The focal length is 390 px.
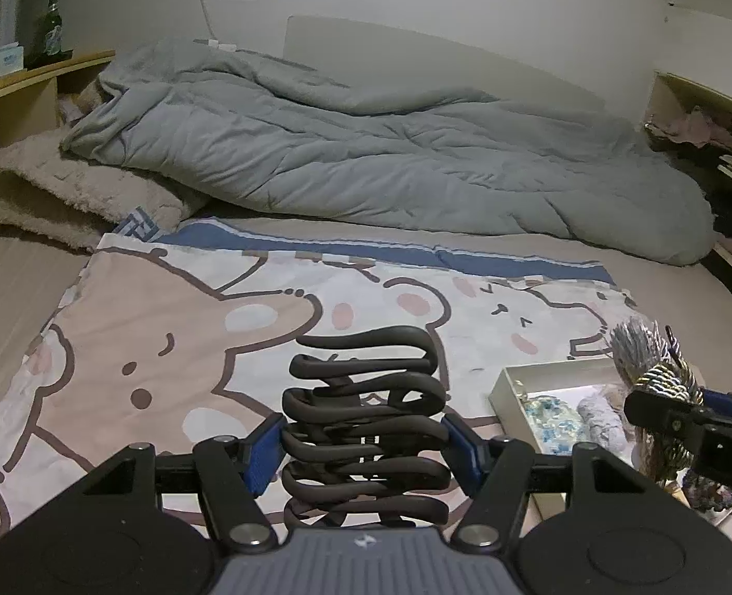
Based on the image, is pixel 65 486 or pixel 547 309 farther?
pixel 547 309

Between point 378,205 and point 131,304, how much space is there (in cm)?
48.4

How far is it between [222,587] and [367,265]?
0.552 metres

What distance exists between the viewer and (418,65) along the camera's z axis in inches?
42.12

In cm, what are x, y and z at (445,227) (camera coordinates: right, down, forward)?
(16.2, -14.6, 78.0)

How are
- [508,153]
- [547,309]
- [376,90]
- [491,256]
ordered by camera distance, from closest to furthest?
1. [547,309]
2. [491,256]
3. [508,153]
4. [376,90]

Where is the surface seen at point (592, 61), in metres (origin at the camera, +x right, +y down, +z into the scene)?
(0.839, -0.908, 1.068)

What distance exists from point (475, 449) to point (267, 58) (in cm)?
110.9

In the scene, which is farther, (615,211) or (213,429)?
(615,211)

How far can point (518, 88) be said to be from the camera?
44.56 inches

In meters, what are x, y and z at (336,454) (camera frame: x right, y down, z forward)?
(-0.010, 0.053, 0.124)

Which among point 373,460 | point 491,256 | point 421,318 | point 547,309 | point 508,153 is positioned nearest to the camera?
point 373,460

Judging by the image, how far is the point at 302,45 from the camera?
995 millimetres

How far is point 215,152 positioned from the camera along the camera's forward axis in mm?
613

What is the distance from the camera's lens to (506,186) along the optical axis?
81.2 cm

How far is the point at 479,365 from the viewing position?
0.470 meters

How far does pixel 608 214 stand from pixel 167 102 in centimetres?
104.2

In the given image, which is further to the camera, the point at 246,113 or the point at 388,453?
the point at 246,113

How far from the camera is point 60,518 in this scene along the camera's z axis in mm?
48

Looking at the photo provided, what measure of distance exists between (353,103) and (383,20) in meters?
0.367

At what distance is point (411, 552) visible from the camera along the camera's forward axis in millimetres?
53

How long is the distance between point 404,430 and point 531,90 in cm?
139.7

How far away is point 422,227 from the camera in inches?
30.33
